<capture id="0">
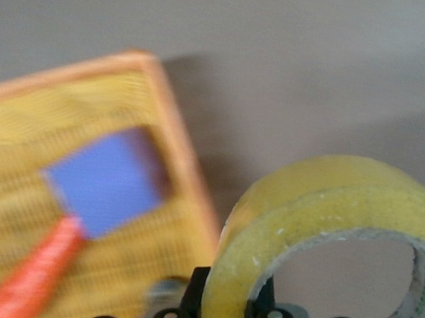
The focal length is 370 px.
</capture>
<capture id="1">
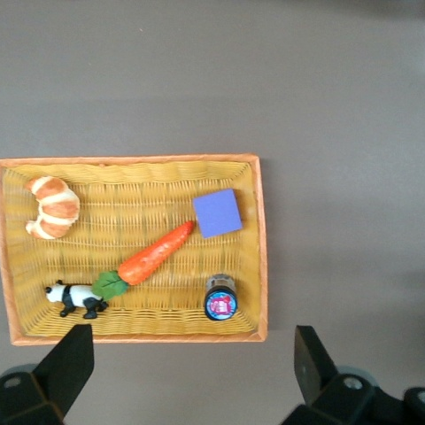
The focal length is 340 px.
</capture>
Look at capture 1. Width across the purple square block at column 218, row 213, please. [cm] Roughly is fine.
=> Around 6 cm
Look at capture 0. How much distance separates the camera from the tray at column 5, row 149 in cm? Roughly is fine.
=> Around 32 cm
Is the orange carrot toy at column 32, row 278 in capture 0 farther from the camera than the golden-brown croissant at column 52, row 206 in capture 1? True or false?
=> False
